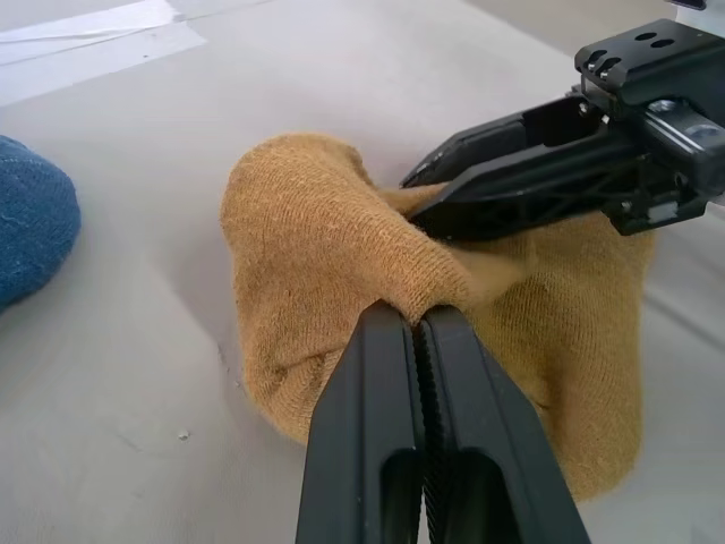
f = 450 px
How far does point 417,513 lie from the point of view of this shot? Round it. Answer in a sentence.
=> From the lens, point 417,513 is about 6 centimetres away.
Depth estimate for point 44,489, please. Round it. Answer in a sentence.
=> The distance between the lens and point 44,489 is 11 centimetres.
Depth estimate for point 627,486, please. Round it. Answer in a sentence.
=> The estimated depth of point 627,486 from the camera is 13 centimetres.
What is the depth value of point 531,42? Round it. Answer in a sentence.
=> From the lens, point 531,42 is about 34 centimetres away.
